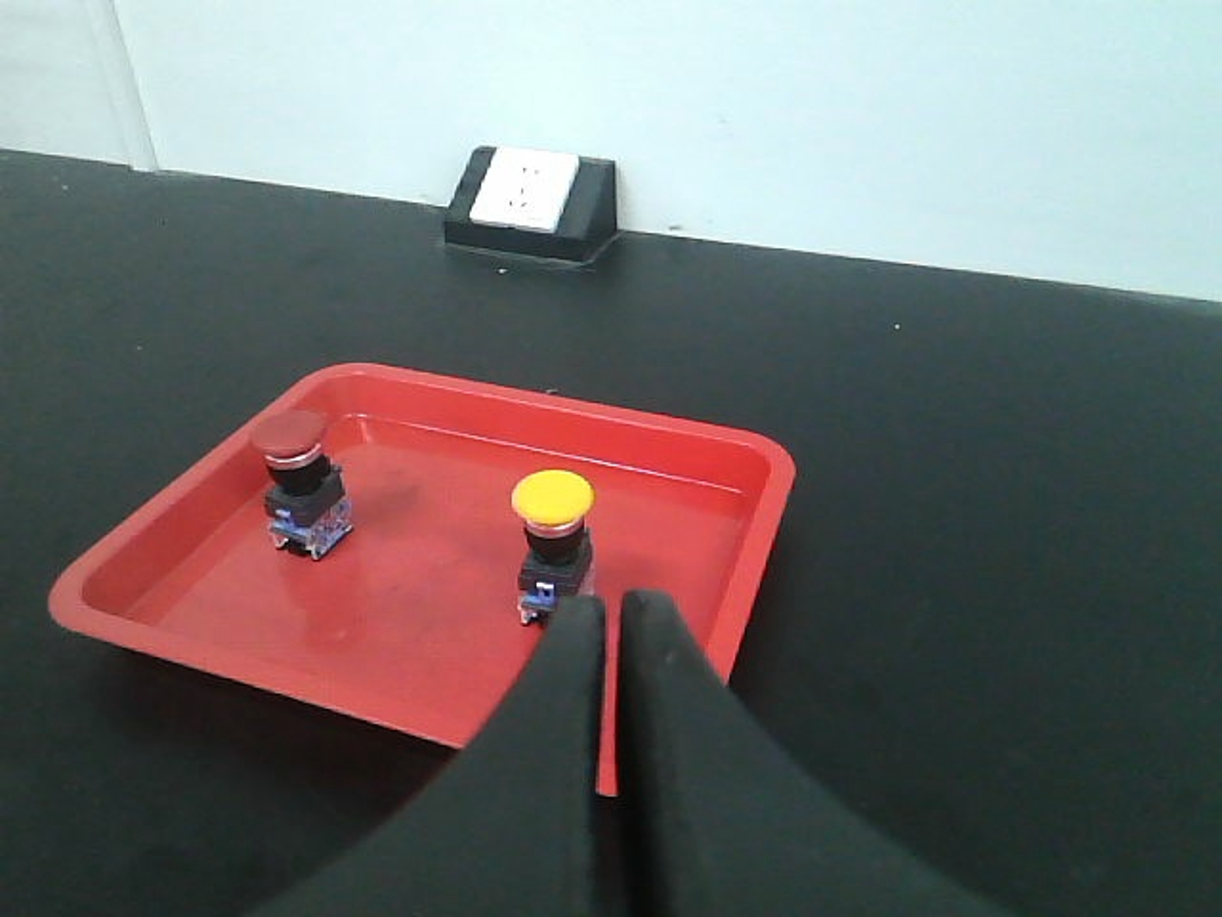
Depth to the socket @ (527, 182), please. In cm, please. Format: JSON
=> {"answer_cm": 88.4}
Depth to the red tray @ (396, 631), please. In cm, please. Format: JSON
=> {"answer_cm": 47.5}
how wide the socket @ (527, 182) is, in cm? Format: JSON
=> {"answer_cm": 8.7}
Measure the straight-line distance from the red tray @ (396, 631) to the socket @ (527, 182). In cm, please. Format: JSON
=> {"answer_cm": 52.8}
